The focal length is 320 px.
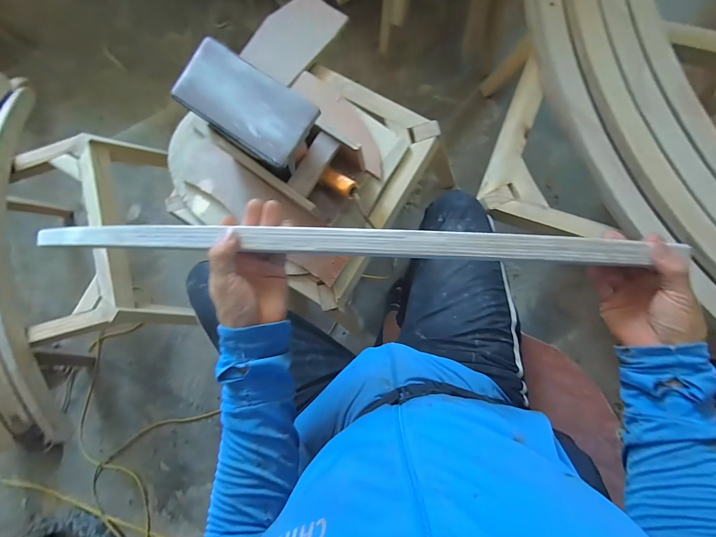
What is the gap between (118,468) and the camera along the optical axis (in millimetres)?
1098

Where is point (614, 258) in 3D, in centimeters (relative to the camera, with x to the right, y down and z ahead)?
(26.3, -1.0, 33.4)

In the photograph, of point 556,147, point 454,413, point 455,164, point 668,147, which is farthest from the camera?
point 455,164

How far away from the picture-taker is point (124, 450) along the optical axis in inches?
43.48

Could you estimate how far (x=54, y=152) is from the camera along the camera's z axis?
834 mm

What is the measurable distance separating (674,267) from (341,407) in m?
0.405

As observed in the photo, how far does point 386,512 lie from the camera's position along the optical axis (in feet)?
0.660

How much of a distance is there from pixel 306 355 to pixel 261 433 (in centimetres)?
20.7

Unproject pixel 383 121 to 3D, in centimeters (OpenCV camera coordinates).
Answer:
(5.3, -31.1, 68.8)

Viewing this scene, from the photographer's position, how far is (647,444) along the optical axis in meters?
0.338

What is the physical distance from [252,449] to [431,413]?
7.35 inches

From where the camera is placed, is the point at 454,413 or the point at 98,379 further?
the point at 98,379

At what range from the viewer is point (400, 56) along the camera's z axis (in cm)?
100.1

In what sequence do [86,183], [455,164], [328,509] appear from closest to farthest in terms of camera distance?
1. [328,509]
2. [86,183]
3. [455,164]

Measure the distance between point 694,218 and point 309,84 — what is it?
0.732 m

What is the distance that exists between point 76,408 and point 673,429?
158.0cm

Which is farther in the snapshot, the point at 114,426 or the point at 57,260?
the point at 57,260

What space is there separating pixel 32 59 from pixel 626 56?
1.864m

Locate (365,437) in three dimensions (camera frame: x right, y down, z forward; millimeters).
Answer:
(7, 160, 308)

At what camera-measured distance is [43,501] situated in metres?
1.190

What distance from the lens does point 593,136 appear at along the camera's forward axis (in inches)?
22.72

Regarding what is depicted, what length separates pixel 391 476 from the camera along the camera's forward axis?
0.767ft

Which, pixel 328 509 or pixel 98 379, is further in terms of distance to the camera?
pixel 98 379
